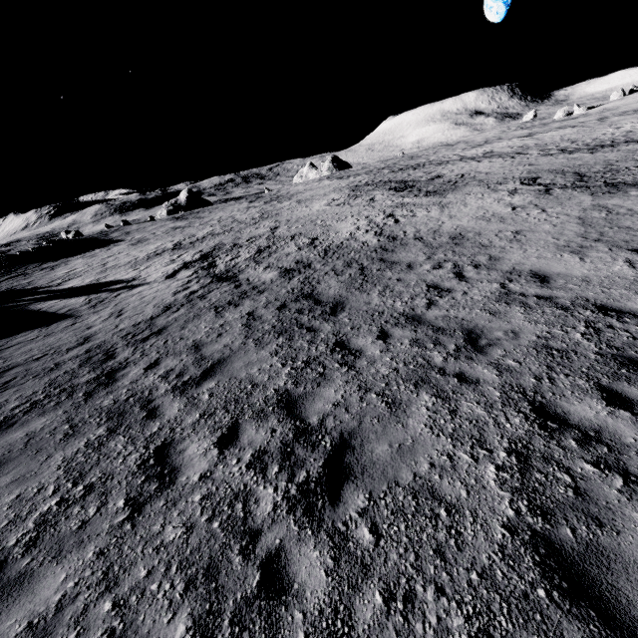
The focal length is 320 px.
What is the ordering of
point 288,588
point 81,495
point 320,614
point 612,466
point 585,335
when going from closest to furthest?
1. point 320,614
2. point 288,588
3. point 612,466
4. point 81,495
5. point 585,335

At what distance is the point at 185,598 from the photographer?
121 inches

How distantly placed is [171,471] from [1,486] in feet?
8.72

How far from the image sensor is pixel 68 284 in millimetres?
22500

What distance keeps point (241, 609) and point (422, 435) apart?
289 centimetres

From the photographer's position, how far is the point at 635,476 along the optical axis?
352 cm

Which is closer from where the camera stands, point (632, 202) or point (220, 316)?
point (220, 316)

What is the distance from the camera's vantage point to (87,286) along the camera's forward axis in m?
20.4

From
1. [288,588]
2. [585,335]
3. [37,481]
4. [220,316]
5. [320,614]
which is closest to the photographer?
[320,614]

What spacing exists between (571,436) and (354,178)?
6074 cm

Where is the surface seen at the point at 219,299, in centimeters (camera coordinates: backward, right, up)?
(-1255, -390, 76)

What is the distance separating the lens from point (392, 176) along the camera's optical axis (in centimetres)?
4603

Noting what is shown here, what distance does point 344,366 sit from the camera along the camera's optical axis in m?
6.58

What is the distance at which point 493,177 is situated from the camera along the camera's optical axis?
85.9ft

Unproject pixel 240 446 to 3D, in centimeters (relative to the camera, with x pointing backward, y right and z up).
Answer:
(-493, -121, -196)

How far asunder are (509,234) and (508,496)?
39.6ft

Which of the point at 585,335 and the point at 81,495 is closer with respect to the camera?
the point at 81,495

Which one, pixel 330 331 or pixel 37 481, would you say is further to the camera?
pixel 330 331

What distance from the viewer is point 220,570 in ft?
10.8

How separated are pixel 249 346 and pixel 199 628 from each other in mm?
5757

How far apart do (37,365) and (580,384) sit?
13.0 metres

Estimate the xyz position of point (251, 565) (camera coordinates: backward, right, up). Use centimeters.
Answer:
(-328, -69, -254)

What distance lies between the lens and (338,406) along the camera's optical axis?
5430 mm
